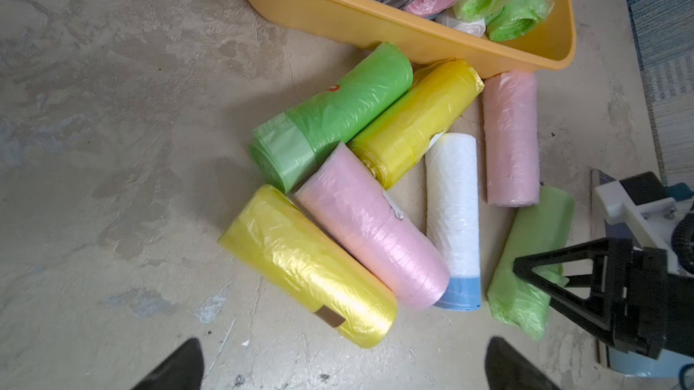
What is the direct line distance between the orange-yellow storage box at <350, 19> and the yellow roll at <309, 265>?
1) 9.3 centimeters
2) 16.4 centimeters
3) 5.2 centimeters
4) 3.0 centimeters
2) 16.4 centimeters
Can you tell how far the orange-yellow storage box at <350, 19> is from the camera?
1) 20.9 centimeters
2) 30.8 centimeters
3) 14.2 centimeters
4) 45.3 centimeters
1) 20.9 centimeters
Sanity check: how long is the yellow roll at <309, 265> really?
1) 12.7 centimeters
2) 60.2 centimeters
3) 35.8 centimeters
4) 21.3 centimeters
1) 12.7 centimeters
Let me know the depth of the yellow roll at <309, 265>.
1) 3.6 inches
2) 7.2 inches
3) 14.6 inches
2) 7.2 inches
